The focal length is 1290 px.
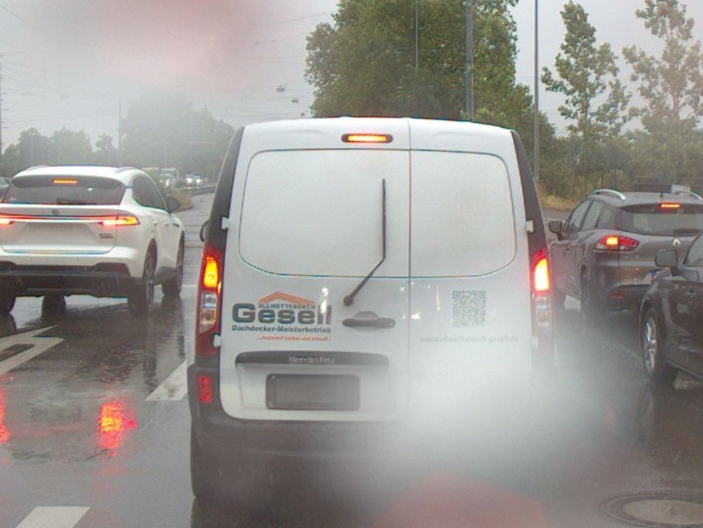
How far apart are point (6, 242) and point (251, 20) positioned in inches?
363

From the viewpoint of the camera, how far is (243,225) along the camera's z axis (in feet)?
19.0

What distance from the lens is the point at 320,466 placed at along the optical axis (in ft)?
18.8

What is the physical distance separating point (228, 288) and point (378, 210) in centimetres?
75

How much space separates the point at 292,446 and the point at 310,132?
1.33m

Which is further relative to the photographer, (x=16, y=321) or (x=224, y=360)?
(x=16, y=321)

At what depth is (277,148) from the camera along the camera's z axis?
5.82 m

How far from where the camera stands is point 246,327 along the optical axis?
5.80m

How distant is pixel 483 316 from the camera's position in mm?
5790

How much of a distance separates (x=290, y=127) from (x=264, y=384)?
1105 millimetres

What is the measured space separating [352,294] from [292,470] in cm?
78

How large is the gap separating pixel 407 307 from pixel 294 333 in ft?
1.68

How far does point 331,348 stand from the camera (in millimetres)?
5771

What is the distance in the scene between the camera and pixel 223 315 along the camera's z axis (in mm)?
5813

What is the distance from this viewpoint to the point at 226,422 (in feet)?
18.8

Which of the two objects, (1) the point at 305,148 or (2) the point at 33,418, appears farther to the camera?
(2) the point at 33,418

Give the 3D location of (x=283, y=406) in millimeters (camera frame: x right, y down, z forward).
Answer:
(-298, 600, 5764)

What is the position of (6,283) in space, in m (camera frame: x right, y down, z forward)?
(-3.75, 0.20, 14.27)

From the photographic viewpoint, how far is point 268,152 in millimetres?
5816

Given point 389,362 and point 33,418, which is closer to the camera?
point 389,362

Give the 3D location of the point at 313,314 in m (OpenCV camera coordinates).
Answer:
(-0.17, 0.21, 5.77)
